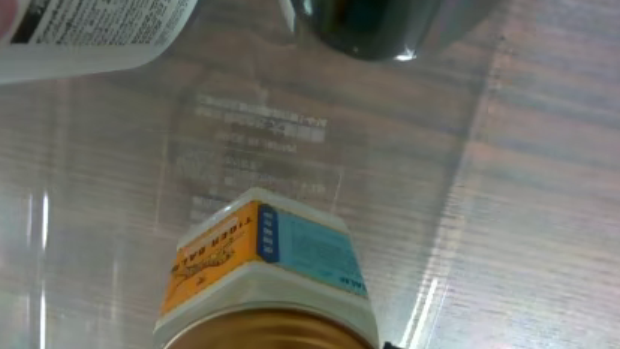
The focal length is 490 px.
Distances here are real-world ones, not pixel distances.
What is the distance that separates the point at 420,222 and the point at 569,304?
0.168 ft

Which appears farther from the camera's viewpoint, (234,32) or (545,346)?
(545,346)

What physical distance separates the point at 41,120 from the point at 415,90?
0.344 ft

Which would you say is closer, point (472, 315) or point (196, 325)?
point (196, 325)

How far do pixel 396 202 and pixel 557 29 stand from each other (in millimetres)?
58

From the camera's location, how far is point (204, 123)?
0.134 meters

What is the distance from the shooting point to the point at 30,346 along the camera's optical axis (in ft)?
0.491

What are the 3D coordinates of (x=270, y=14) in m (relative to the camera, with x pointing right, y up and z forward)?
(-0.011, 0.041, 0.127)

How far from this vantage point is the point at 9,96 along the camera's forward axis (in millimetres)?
130

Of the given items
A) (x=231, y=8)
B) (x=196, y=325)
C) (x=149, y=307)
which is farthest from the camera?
(x=149, y=307)

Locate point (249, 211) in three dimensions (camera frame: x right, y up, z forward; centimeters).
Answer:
(-1.3, -0.8, 10.2)

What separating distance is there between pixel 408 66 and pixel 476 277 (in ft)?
0.211

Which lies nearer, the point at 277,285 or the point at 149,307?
the point at 277,285

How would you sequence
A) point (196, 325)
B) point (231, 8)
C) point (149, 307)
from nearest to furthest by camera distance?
1. point (196, 325)
2. point (231, 8)
3. point (149, 307)

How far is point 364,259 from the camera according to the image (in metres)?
0.145

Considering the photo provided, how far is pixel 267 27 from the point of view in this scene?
0.128 meters

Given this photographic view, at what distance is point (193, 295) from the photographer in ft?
0.280

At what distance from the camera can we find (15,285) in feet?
0.474

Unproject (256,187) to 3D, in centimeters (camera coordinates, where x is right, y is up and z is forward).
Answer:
(-1.5, -0.4, 13.8)

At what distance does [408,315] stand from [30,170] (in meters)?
0.122

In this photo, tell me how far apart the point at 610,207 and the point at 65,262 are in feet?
0.521

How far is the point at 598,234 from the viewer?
145 mm

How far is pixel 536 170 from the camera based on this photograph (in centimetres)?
14.0
